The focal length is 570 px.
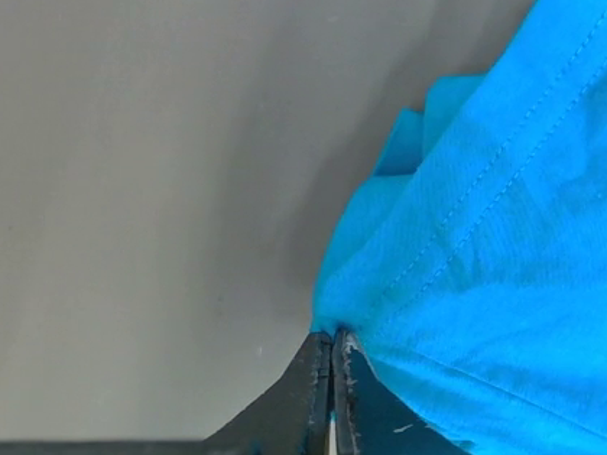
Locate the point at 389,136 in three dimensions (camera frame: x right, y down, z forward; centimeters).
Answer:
(2.5, -2.6, 16.5)

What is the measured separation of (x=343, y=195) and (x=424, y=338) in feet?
0.158

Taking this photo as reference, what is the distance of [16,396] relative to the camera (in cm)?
18.2

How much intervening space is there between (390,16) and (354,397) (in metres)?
0.111

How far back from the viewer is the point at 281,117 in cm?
16.6

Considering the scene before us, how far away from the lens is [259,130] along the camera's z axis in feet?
0.546

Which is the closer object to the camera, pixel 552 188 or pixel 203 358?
pixel 552 188

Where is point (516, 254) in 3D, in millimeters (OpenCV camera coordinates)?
(59, 8, 153)

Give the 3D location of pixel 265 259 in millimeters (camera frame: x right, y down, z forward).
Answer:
(-12, 10, 173)

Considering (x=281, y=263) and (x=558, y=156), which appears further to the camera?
(x=281, y=263)

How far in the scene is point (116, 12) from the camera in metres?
0.162

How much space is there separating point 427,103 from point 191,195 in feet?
0.241

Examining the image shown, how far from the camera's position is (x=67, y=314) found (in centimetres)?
17.7

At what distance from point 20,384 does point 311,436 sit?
0.459ft

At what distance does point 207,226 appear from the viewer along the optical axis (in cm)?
17.2

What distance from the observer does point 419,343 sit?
0.521 ft

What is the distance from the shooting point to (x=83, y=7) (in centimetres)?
16.2

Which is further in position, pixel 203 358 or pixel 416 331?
pixel 203 358

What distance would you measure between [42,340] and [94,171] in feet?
0.187

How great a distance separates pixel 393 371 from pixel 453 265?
0.117ft

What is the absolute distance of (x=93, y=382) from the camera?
0.181 metres
